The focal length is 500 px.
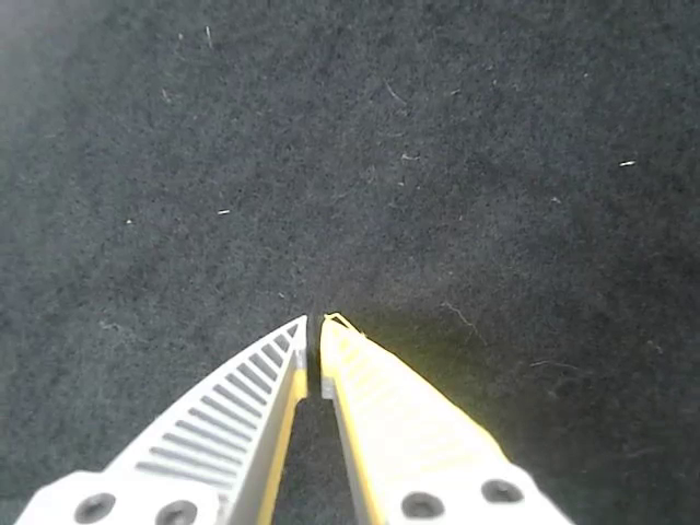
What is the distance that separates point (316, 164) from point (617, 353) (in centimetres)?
10.1

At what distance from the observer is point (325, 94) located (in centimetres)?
14.2

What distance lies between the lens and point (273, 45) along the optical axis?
142 mm

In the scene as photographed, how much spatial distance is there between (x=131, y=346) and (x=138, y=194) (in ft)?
0.14

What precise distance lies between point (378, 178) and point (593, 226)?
0.06 meters

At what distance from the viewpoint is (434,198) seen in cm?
14.2

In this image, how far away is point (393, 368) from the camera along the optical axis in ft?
0.35

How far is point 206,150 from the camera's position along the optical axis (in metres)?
0.14

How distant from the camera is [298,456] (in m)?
0.14

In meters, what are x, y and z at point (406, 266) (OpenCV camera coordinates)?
(0.019, 0.003, 0.142)

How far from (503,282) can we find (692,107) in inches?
2.91

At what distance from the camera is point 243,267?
0.14 m

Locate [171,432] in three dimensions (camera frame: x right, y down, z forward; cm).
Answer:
(-2.9, 3.1, 8.8)

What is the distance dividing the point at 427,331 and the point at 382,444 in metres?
0.06

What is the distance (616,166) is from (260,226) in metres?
0.10

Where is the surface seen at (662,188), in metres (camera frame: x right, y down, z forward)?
(0.092, -0.019, 0.142)

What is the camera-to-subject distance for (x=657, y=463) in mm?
143

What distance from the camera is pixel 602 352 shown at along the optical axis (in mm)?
142
